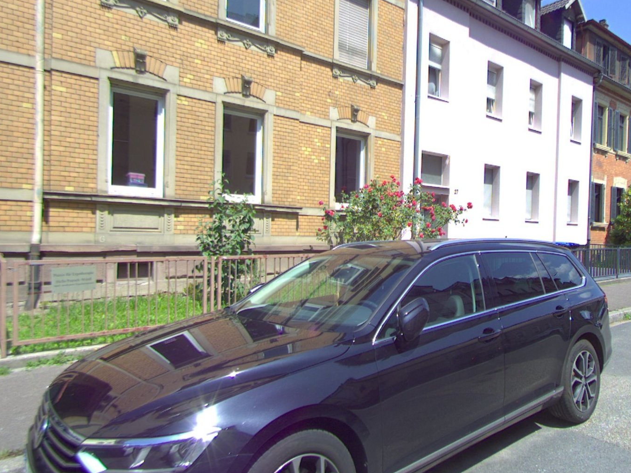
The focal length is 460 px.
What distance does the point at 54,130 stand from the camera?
759cm

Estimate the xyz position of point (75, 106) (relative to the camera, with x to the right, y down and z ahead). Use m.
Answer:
(-3.79, -1.99, 7.72)

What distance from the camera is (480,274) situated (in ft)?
10.4

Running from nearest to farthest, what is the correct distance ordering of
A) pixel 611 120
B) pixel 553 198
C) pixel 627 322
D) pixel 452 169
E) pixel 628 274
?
1. pixel 627 322
2. pixel 452 169
3. pixel 628 274
4. pixel 553 198
5. pixel 611 120

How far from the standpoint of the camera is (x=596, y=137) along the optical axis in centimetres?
1797

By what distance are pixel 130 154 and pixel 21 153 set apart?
5883 mm

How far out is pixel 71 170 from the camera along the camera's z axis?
7.70m

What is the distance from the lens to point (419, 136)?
1200 cm

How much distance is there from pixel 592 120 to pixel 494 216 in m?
7.35

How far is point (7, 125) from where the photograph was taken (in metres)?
7.34

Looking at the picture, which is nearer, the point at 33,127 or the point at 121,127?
the point at 33,127

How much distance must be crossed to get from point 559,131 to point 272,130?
475 inches

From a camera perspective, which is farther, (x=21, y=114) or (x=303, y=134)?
(x=303, y=134)

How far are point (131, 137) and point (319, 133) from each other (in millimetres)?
5814

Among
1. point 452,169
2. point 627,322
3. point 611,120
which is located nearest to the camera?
point 627,322

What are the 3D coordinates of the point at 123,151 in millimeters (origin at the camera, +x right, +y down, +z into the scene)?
(-5185, -2231, 13140)

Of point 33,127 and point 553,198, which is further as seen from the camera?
point 553,198

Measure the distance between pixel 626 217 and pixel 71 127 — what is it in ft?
65.8

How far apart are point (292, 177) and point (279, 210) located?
774 mm

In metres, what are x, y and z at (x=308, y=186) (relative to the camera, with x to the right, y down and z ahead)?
(-0.15, -1.07, 10.37)

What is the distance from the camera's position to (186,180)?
8704 mm

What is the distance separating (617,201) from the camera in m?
19.5

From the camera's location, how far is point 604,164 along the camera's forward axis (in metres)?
18.8
